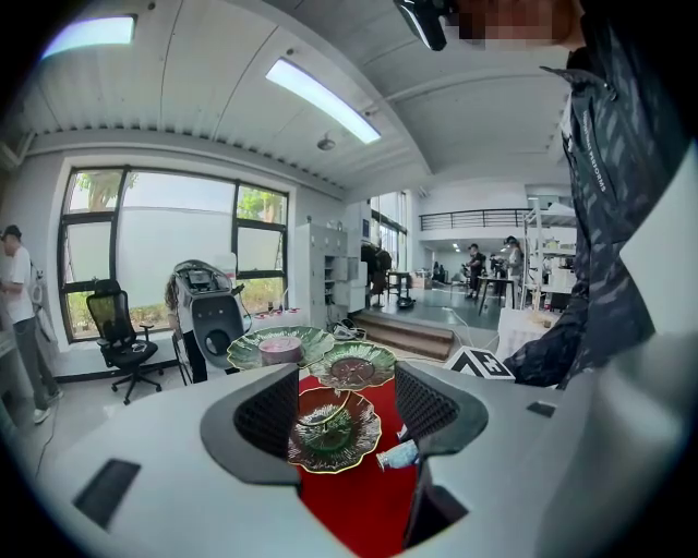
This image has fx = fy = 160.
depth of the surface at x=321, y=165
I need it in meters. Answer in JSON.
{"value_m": 2.46}
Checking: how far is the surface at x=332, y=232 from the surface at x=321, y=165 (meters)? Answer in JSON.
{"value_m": 1.21}
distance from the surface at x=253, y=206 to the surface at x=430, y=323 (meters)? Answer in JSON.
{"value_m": 3.59}
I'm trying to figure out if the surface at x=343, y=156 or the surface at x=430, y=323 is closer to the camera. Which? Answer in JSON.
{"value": "surface at x=343, y=156"}
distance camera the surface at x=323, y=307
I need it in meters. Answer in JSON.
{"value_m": 2.78}
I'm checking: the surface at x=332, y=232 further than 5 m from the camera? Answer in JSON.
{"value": false}
